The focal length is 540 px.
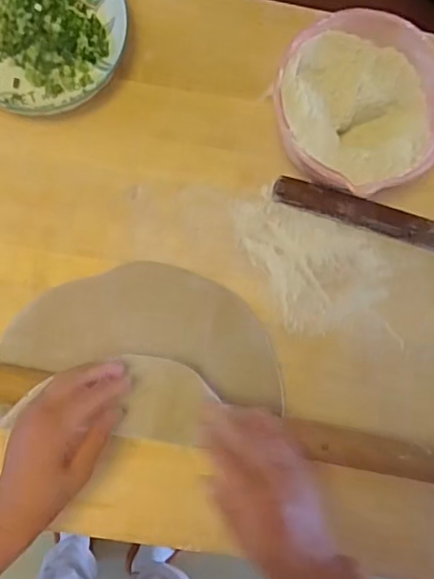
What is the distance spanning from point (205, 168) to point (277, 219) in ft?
0.290

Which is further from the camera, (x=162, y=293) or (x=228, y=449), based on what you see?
(x=162, y=293)

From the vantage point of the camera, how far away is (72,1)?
21.18 inches

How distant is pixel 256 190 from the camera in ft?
1.801

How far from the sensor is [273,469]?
1.297 ft

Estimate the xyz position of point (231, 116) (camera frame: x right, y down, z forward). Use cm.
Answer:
(1.3, -17.3, 56.0)

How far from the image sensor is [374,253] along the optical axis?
556 mm

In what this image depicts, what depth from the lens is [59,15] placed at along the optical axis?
20.54 inches

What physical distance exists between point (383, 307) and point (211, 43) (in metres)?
0.321

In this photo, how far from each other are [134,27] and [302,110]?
0.669ft

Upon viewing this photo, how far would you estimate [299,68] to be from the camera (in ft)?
1.626

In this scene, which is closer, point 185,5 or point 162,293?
point 162,293

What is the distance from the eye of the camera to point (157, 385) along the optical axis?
0.458 meters

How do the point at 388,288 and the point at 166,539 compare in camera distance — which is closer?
the point at 166,539

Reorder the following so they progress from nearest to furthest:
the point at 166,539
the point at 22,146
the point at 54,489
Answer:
the point at 54,489 < the point at 166,539 < the point at 22,146

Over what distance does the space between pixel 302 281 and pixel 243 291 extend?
6.1cm

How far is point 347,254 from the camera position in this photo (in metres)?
0.551

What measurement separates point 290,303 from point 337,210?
0.326 ft

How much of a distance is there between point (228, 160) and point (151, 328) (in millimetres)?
191

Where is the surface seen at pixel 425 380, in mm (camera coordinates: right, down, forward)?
(210, 94, 552)

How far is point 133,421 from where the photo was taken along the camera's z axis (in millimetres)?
451

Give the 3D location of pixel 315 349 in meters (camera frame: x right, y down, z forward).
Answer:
(0.096, 0.060, 0.532)

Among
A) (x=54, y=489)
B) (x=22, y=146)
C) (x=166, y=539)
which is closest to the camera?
(x=54, y=489)
